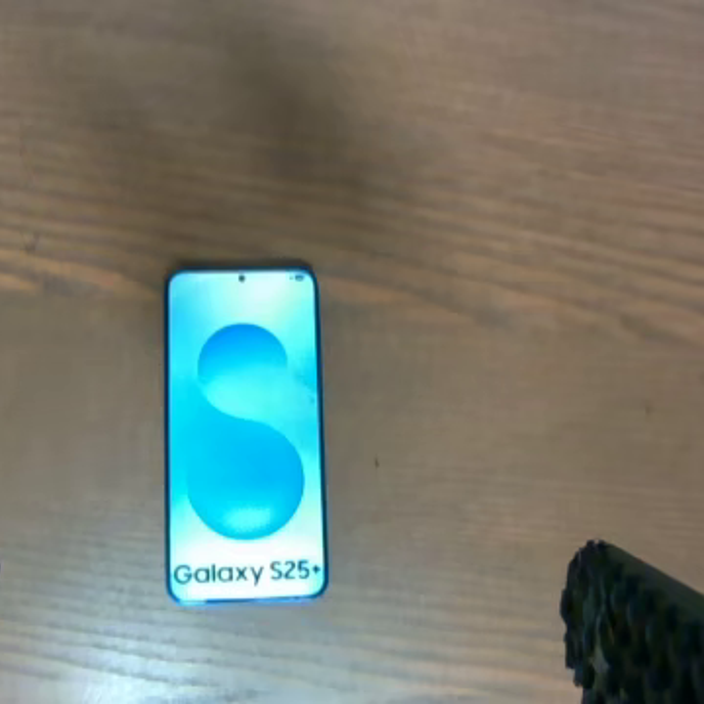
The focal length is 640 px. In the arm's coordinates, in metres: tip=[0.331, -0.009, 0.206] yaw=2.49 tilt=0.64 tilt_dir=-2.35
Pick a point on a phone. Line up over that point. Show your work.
Phone: at (245, 476)
Where the gripper would land: (229, 502)
Gap right in the picture: about 0.007 m
Gap up in the picture: about 0.012 m
Picture right, in the arm's axes = (cos(yaw), sin(yaw)) = (cos(2.49), sin(2.49)) = (-0.795, 0.606)
Picture up, in the arm's axes = (-sin(yaw), cos(yaw)) = (-0.606, -0.795)
Move = gap right * picture right + gap up * picture up = 0.007 * (-0.795, 0.606) + 0.012 * (-0.606, -0.795) = (-0.013, -0.005) m
Target = tip + move = (0.331, -0.009) + (-0.013, -0.005) = (0.318, -0.014) m
Distance to move = sqrt((-0.013)^2 + (-0.005)^2) = 0.014 m
Lined up before the move (within 0.02 m)? 0.014 < 0.02, so yes
